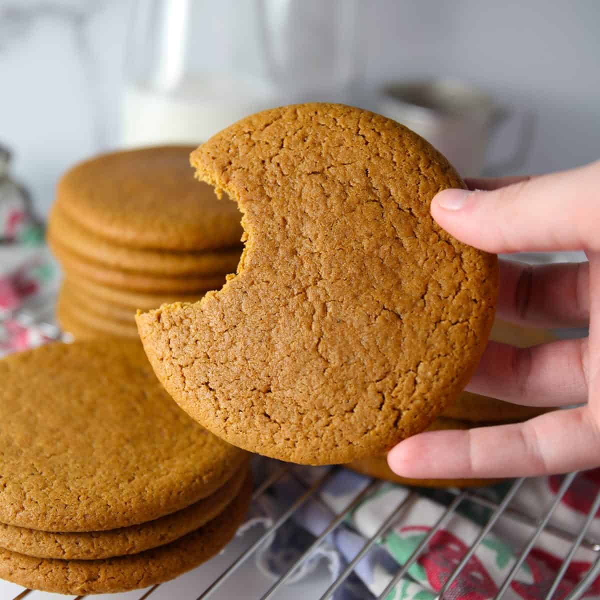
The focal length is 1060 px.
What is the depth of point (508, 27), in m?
0.54
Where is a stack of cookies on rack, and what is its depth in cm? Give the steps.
Pixel: (138, 239)
Edge pixels: (57, 308), (208, 185)
Span in pixels = √((208 - 57)² + (308 - 185)²) = 195 px
Real span ≈ 7.9 cm
Distance from the camera = focal length × real span / span in pixels = 1060 × 7.9 / 195 = 42.9 cm
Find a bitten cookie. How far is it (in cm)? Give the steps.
Pixel: (329, 290)
Edge pixels: (293, 461), (365, 113)
Span in pixels = √((365 - 293)² + (461 - 113)²) = 355 px
Real span ≈ 11.0 cm
Distance from the camera = focal length × real span / span in pixels = 1060 × 11.0 / 355 = 32.8 cm
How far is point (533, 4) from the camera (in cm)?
52.6
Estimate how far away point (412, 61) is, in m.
0.58
